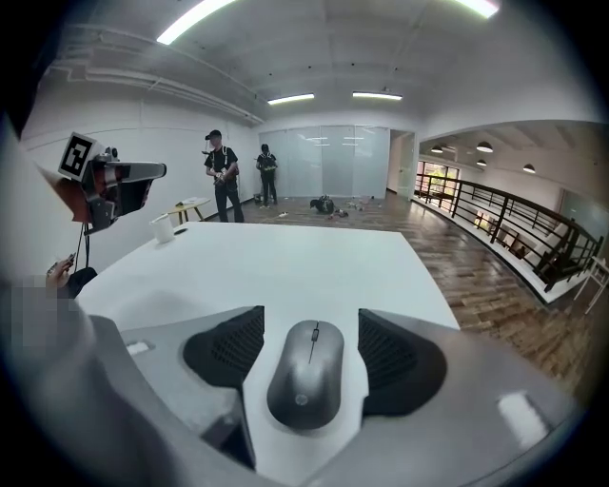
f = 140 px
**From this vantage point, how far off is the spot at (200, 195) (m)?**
2.537m

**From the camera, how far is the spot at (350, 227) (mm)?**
2197mm

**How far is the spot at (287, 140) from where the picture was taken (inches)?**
151.1in

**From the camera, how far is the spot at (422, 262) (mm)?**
1331mm

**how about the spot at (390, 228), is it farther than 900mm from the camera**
yep

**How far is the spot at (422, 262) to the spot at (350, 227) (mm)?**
1142mm

